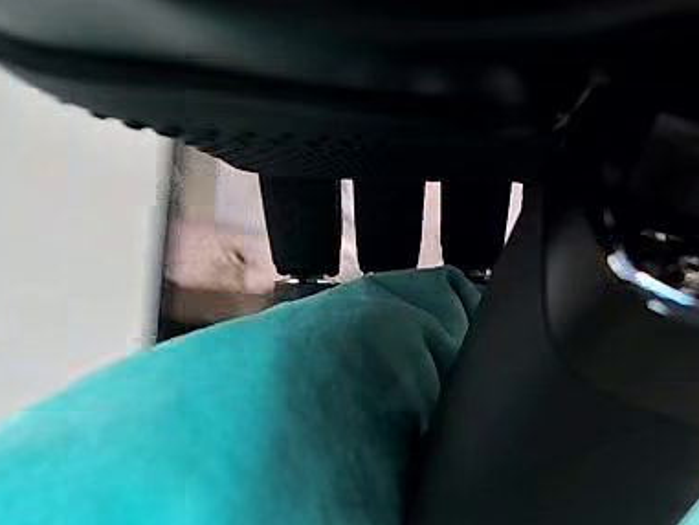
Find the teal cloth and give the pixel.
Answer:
(202, 522)

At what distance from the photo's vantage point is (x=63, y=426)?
0.295 ft

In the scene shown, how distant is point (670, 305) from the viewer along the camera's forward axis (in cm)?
4.6

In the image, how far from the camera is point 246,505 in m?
0.077

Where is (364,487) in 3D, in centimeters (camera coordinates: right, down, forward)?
(0.2, 3.4, 8.3)

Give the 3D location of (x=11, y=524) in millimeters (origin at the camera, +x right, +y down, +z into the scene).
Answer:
(-42, 34, 78)

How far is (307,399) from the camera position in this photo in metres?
0.087

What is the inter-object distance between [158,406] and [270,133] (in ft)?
0.148

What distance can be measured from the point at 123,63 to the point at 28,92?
0.221 meters

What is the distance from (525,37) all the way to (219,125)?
37 mm

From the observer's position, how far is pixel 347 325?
9.4cm

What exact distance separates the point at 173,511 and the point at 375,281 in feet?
0.174

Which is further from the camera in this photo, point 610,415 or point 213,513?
point 213,513

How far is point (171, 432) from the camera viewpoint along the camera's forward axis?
0.276 ft

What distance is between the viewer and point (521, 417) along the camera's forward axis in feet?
0.192

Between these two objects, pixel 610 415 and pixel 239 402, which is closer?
pixel 610 415

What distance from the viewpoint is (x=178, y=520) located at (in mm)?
76
